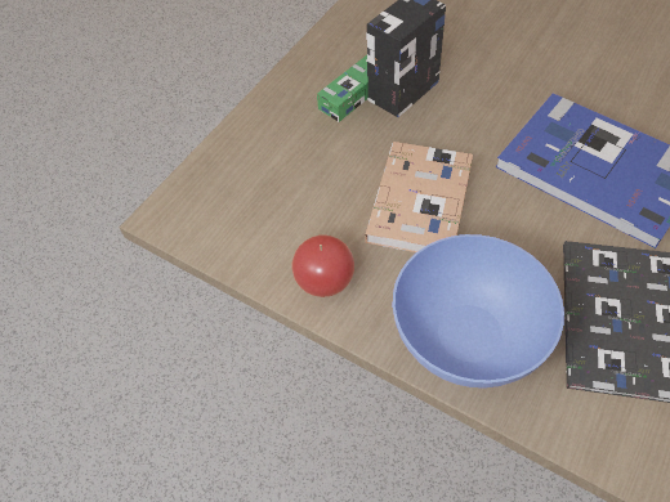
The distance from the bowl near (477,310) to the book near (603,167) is twenty-nine centimetres.
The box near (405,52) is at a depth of ninety-five centimetres.
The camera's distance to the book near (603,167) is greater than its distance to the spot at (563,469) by twenty centimetres.
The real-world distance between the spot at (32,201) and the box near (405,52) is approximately one hundred sixty-nine centimetres.
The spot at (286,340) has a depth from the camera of one hundred ninety centimetres.
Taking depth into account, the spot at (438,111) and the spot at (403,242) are twenty-seven centimetres apart.
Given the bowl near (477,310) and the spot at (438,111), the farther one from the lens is the spot at (438,111).
